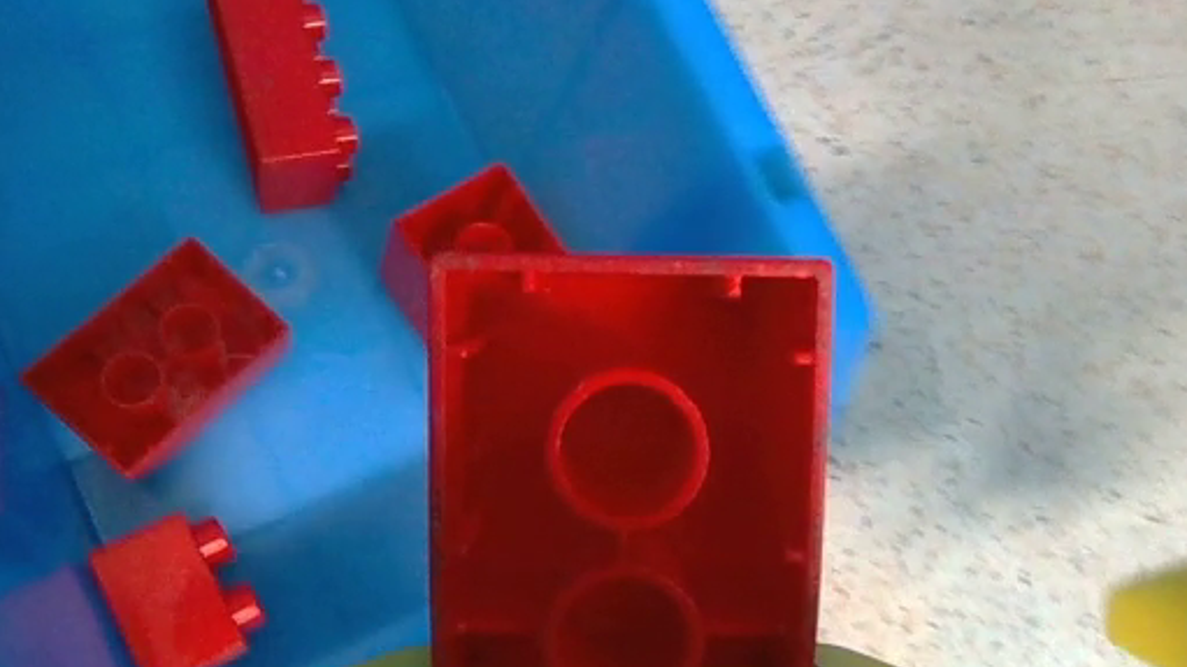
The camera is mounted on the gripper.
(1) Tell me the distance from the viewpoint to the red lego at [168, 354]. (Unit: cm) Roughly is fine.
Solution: 20 cm, roughly.
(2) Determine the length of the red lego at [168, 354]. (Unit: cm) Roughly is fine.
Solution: That's around 5 cm.
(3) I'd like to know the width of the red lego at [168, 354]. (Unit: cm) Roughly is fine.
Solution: 3 cm
